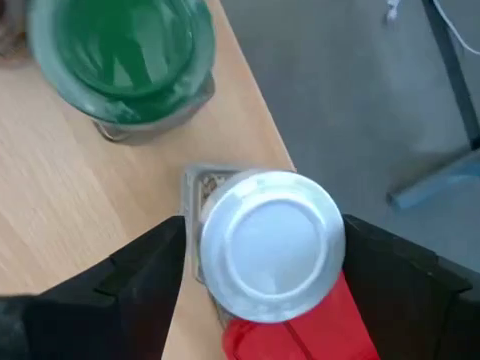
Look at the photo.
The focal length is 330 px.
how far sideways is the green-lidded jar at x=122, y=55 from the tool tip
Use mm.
Left 37 millimetres.

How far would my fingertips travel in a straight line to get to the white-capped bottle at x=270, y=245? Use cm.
1.4 centimetres.

